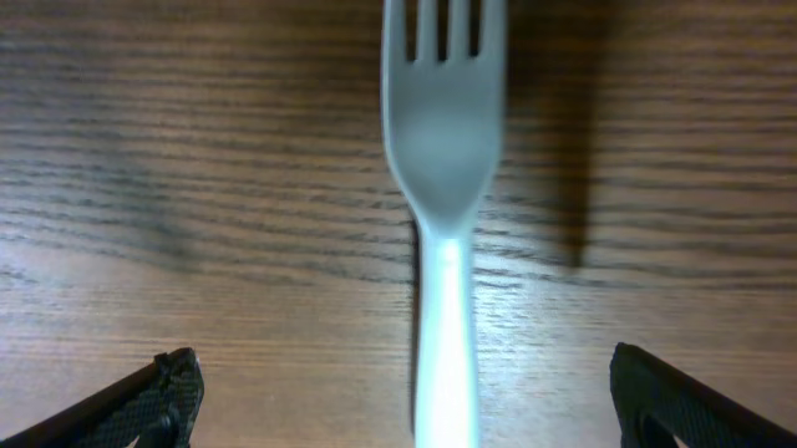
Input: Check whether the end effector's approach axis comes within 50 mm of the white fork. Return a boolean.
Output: false
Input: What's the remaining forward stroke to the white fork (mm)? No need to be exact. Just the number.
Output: 13
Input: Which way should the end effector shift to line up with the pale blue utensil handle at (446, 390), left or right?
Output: right
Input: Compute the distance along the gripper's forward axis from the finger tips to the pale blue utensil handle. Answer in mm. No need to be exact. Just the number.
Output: 16
